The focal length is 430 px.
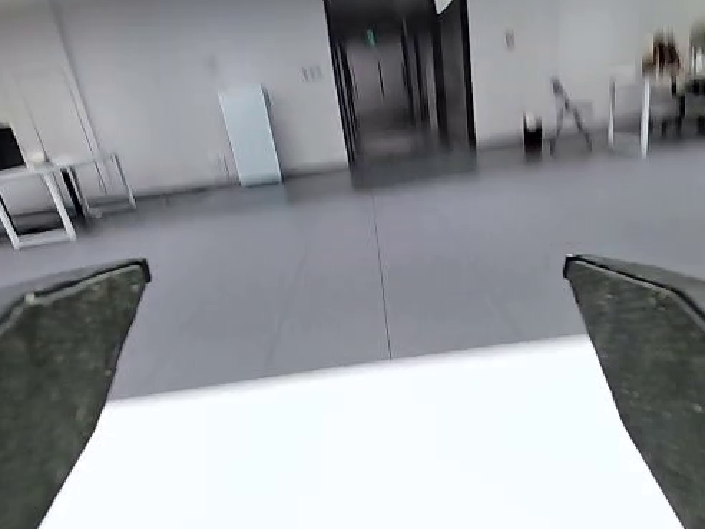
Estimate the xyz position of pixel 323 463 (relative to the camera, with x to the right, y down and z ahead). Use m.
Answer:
(-0.022, 0.149, 0.331)

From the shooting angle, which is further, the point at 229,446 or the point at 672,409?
the point at 229,446

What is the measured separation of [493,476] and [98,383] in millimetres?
282

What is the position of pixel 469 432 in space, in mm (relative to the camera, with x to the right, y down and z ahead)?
(90, 129, 331)

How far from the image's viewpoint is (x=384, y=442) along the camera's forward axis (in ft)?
1.11

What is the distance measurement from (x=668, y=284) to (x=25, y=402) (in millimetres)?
97

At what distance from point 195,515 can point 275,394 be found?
0.12m

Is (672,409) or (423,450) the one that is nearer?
(672,409)

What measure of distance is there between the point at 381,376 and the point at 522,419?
12.9 cm

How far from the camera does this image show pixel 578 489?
272 mm

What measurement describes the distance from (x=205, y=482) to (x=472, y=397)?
21.8 centimetres

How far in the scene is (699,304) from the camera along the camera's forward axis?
0.196 feet

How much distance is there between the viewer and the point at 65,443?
7.5 centimetres

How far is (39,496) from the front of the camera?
68mm

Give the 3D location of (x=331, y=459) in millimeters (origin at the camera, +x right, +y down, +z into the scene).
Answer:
(-15, 147, 334)

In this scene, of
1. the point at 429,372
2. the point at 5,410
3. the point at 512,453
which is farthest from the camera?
the point at 429,372

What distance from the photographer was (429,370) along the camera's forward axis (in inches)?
15.79

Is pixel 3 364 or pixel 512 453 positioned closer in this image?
pixel 3 364

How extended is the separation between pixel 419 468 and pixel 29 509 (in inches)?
11.23

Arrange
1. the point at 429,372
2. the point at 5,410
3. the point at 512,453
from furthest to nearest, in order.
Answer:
the point at 429,372
the point at 512,453
the point at 5,410

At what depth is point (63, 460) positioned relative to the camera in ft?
0.24

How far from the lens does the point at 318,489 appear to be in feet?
1.02

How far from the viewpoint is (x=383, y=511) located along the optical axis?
0.29 meters
